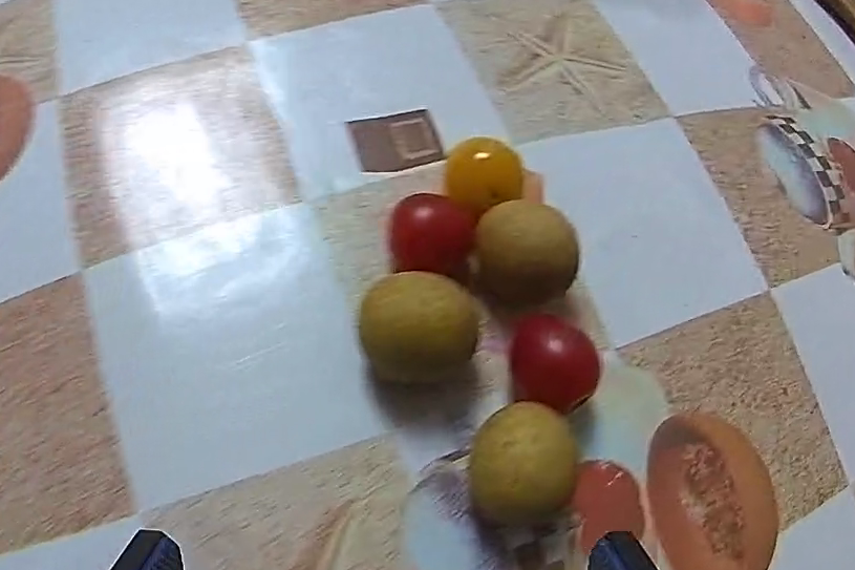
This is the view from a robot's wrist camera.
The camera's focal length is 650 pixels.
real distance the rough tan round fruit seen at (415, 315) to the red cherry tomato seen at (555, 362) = 0.03 m
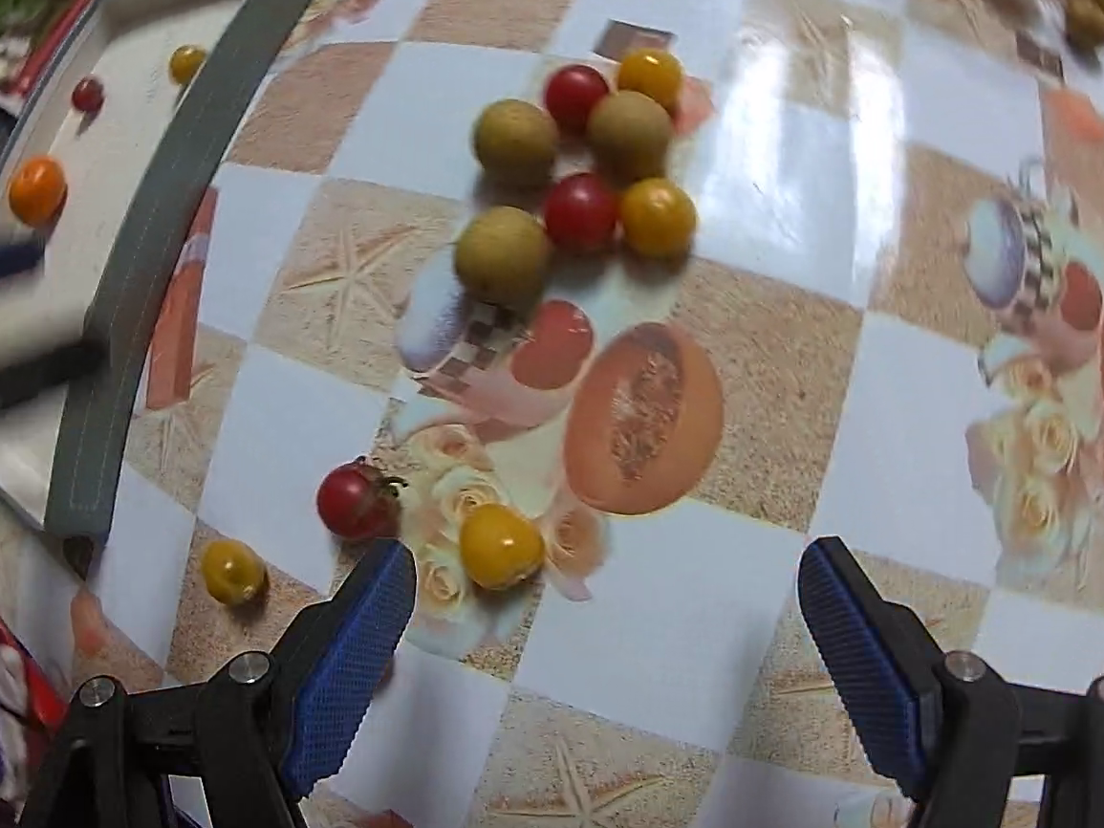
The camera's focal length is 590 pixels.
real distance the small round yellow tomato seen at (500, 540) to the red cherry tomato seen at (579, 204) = 0.09 m
